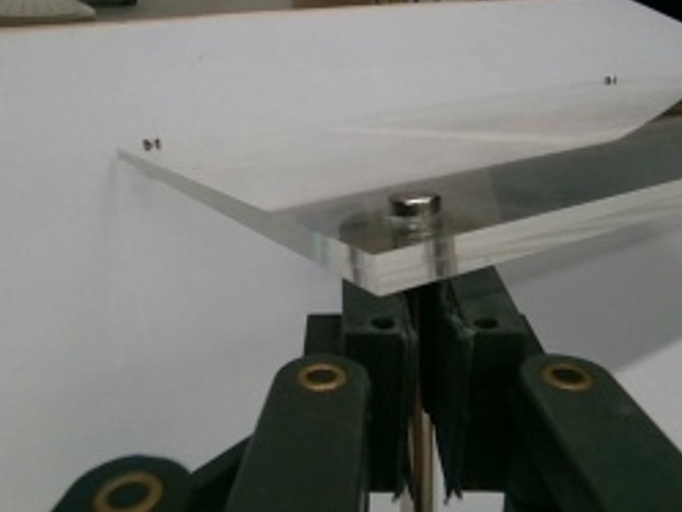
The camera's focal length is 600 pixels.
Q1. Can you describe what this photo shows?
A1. A dark gripper is at the corner of a clear plate with a shiny metal cap on it, above a plain white surface.

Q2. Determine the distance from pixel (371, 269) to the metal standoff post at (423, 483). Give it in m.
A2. 0.038 meters

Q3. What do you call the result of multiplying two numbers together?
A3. The product

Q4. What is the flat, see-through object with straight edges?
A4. It is a clear plate that looks like acrylic or glass.

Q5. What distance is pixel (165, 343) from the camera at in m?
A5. 0.205 meters

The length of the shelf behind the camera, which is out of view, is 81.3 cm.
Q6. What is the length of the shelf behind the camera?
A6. The shelf behind the camera is 81.3 cm long.

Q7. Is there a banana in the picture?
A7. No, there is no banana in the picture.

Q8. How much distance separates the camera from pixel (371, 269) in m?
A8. 0.084 meters

